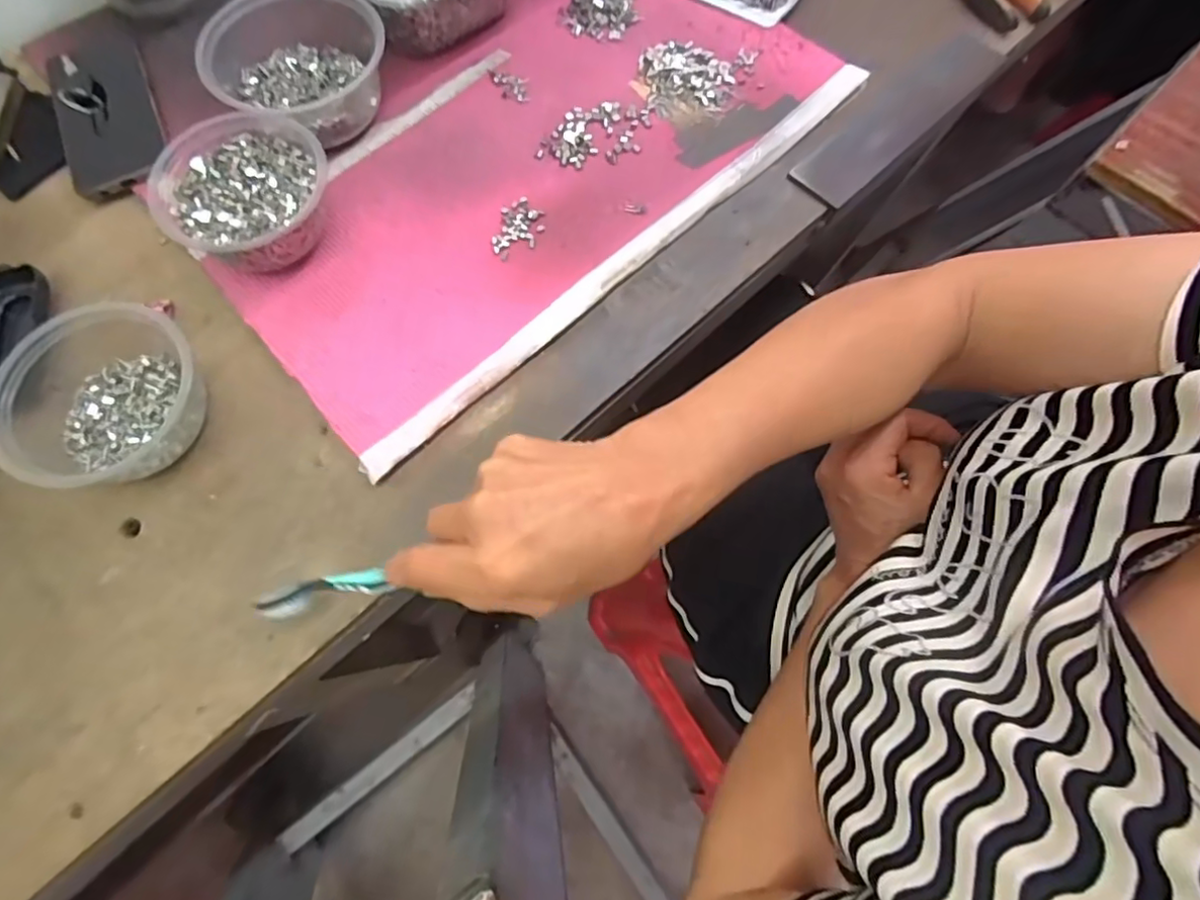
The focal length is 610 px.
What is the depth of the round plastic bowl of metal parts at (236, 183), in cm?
43.8
